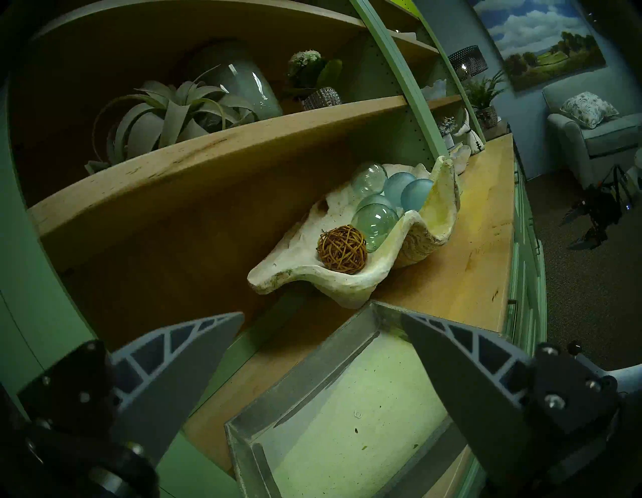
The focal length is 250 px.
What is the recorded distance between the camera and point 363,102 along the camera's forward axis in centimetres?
49.8

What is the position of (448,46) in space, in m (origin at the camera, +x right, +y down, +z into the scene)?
(1.354, -2.163, 2.155)

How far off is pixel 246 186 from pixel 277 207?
3.78 inches

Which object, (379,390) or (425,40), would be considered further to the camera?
(425,40)

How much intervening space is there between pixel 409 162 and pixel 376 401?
2.345ft

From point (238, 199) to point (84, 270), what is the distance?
0.343 metres

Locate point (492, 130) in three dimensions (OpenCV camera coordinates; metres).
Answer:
(1.387, -0.958, 1.741)

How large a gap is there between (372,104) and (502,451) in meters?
0.617

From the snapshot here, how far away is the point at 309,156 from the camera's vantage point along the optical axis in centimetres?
74.6

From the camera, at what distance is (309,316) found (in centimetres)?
54.2

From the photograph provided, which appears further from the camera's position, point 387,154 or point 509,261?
point 387,154

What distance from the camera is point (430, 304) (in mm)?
376

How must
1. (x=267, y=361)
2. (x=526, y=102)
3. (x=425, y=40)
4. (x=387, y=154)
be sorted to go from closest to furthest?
(x=267, y=361) → (x=387, y=154) → (x=425, y=40) → (x=526, y=102)

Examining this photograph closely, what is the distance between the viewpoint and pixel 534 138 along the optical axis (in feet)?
6.872

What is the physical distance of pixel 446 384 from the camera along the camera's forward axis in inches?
3.02

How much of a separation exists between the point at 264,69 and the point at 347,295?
0.651 meters

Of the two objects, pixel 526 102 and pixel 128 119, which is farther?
pixel 526 102

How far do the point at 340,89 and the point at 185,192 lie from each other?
0.663 metres

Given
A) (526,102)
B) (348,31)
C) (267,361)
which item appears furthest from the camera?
(526,102)

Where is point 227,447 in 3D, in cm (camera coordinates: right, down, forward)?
(-13.2, 28.2, 30.5)

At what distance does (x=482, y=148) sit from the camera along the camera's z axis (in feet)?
3.774

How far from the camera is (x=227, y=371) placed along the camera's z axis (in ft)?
1.553

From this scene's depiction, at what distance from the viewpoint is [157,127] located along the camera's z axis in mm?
265
